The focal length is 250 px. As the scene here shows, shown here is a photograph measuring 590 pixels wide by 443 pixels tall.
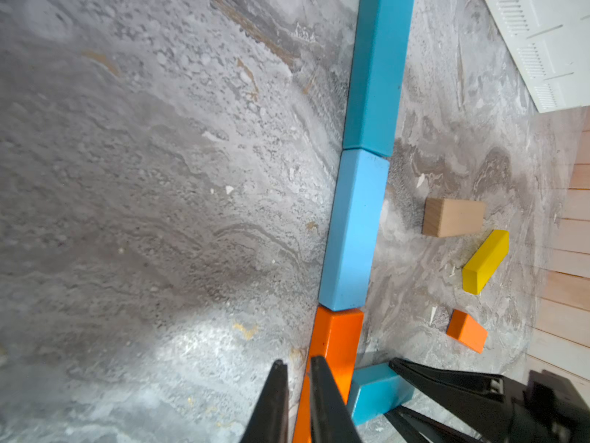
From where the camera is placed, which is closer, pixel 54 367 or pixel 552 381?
pixel 54 367

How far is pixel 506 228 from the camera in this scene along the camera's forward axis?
1.101 ft

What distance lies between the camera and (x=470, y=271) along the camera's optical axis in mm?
263

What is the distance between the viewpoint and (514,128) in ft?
0.98

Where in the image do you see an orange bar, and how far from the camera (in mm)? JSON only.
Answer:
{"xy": [334, 341], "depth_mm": 143}

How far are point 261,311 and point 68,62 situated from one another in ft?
0.38

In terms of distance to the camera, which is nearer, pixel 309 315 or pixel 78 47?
pixel 78 47

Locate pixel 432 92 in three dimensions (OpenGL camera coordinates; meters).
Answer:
(0.106, 0.092, -0.190)

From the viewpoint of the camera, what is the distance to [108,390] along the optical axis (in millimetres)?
94

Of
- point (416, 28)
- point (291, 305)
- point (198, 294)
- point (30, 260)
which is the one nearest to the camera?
point (30, 260)

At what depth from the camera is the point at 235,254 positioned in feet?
0.38

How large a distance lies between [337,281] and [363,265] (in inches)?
0.81

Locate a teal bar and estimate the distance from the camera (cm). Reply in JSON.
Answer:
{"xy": [377, 77], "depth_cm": 13.3}

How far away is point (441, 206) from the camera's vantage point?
0.644 feet

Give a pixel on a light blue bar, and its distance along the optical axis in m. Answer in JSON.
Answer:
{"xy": [353, 230], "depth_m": 0.140}

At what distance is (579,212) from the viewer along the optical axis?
0.54m

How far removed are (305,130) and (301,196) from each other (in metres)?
0.03

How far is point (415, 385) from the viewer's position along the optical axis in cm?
17.8

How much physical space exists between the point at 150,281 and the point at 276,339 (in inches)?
2.85

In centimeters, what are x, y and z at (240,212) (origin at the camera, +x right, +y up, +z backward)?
(-2.5, 0.4, -11.5)
